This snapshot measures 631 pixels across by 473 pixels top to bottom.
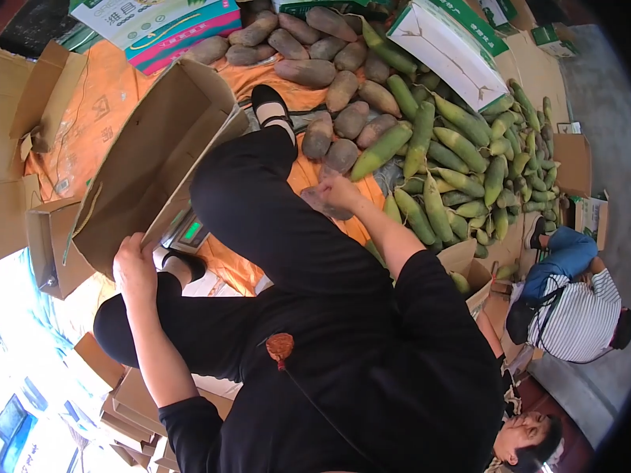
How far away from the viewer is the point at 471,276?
0.82 meters

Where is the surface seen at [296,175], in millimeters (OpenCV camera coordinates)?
(-53, -177, 685)

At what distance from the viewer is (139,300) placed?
259mm

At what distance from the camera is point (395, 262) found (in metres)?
0.37

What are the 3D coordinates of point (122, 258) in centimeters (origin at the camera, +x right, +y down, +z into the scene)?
(-26.9, 3.3, 26.0)

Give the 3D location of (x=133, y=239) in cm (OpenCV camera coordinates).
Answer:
(-27.1, 0.5, 28.9)

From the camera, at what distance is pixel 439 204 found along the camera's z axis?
0.66 metres

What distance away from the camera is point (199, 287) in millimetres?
712

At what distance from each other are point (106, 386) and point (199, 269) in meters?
0.81

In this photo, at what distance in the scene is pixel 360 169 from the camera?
669 mm

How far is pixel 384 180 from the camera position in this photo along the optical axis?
0.72 metres

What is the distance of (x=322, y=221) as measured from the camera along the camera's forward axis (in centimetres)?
38.1

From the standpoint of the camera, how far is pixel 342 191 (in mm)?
476

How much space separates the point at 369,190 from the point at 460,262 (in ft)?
1.51

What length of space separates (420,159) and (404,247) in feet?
1.32

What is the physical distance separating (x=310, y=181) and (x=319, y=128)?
161mm

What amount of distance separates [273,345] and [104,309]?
313mm
